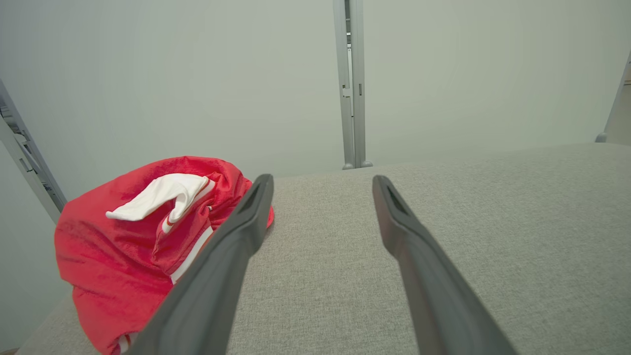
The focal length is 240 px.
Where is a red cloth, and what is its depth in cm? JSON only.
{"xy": [119, 258], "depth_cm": 24.5}
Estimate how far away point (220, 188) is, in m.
0.325
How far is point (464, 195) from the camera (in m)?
0.364
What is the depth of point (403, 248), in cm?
7.8
